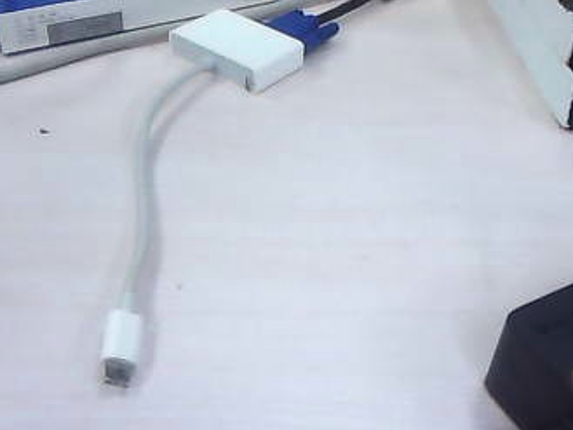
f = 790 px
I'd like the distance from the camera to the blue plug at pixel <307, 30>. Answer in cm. 42.2 centimetres
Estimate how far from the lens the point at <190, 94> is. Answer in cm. 39.1 centimetres
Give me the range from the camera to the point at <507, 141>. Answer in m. 0.368 metres
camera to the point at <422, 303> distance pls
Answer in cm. 28.7 centimetres
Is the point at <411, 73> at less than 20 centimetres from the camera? Nope
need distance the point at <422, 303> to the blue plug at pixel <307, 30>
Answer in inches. 7.6 inches
